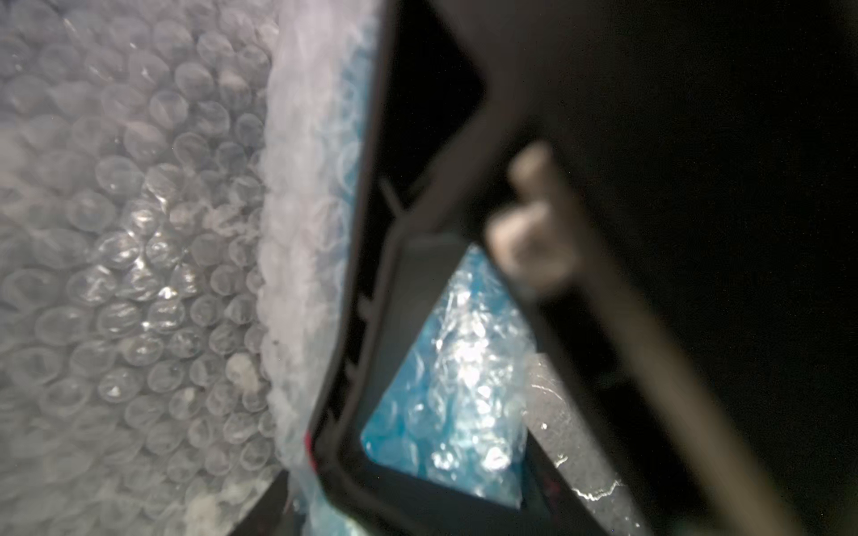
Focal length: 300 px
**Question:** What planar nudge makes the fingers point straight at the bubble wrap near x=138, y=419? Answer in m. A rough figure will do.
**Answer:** 0.09 metres to the left, 0.00 metres up

